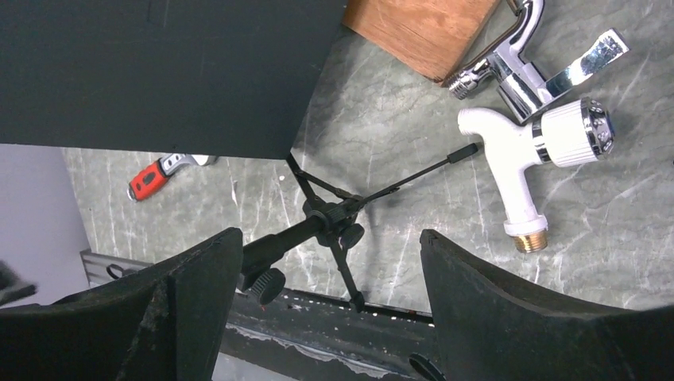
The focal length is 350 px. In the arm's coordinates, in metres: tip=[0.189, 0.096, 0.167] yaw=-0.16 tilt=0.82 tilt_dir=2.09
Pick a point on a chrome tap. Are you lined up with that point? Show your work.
Chrome tap: at (525, 72)
Going straight down, the gripper lands at: (447, 170)
Offset right in the image: about 0.051 m
Offset up in the image: about 0.072 m
Image right, in the arm's axes = (cos(yaw), sin(yaw)) = (cos(-0.16), sin(-0.16)) = (0.987, -0.159)
Image up, in the arm's axes = (-sin(yaw), cos(yaw)) = (0.159, 0.987)
Move = offset right * image right + offset up * image up = 0.051 * (0.987, -0.159) + 0.072 * (0.159, 0.987) = (0.062, 0.063) m
New position = tip + move = (0.189, 0.096) + (0.062, 0.063) = (0.251, 0.159) m
Length of the move = sqrt(0.062^2 + 0.063^2) = 0.088 m
Lined up (within 0.02 m)? 0.088 >= 0.02, so no
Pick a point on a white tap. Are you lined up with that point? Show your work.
White tap: at (548, 143)
Going straight down, the gripper lands at: (447, 170)
Offset right in the image: about 0.070 m
Offset up in the image: about 0.031 m
Image right, in the arm's axes = (cos(yaw), sin(yaw)) = (cos(-0.16), sin(-0.16)) = (0.987, -0.159)
Image up, in the arm's axes = (-sin(yaw), cos(yaw)) = (0.159, 0.987)
Move = offset right * image right + offset up * image up = 0.070 * (0.987, -0.159) + 0.031 * (0.159, 0.987) = (0.074, 0.019) m
New position = tip + move = (0.189, 0.096) + (0.074, 0.019) = (0.263, 0.115) m
Length of the move = sqrt(0.074^2 + 0.019^2) = 0.076 m
Lined up (within 0.02 m)? 0.076 >= 0.02, so no
